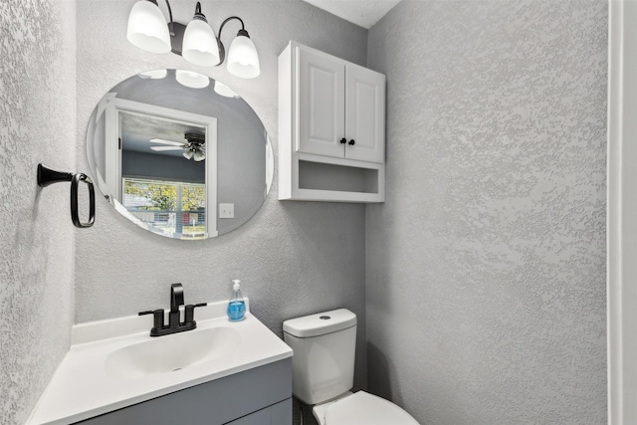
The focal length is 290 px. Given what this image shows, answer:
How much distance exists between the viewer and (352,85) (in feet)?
4.82

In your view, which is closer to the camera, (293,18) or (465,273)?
(465,273)

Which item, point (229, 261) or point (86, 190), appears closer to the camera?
point (86, 190)

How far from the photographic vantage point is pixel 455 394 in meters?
1.24

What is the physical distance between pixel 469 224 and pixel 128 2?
1.65 m

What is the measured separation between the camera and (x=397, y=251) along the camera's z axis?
1.52 metres

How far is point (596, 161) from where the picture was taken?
0.86 metres

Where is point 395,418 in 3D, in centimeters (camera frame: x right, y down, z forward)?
(32, 85, 118)

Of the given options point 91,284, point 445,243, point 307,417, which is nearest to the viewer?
point 91,284

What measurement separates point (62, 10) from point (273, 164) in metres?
0.87

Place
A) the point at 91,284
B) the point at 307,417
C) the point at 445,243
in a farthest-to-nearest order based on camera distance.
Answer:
the point at 307,417
the point at 445,243
the point at 91,284

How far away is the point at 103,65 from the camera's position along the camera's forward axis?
1.09 metres

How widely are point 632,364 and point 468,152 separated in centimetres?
82

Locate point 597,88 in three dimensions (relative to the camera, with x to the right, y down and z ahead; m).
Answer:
(0.84, -0.37, 0.85)

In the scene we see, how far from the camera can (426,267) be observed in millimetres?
1369

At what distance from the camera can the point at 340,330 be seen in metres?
1.41

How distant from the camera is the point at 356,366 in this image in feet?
5.53

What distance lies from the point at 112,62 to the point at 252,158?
2.09 ft

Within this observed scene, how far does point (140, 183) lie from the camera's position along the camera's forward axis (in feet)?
3.78

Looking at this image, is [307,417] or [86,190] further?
[307,417]

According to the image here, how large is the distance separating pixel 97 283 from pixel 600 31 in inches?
73.8

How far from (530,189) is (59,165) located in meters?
1.55

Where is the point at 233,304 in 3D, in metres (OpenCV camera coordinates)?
(-0.38, 0.40, 1.26)
